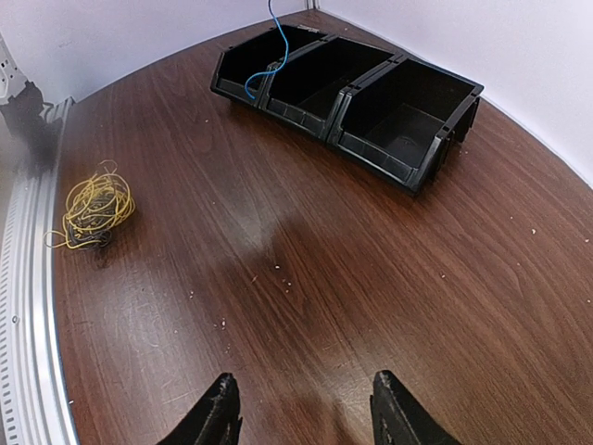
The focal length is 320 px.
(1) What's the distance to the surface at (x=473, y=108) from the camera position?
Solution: Around 319 mm.
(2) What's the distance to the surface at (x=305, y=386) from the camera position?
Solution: Around 237 mm.
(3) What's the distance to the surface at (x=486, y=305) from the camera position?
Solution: Around 256 mm.
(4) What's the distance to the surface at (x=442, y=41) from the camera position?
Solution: Around 487 mm.
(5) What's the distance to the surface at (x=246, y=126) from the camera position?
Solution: Around 437 mm.
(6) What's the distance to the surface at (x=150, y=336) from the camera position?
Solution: Around 271 mm.
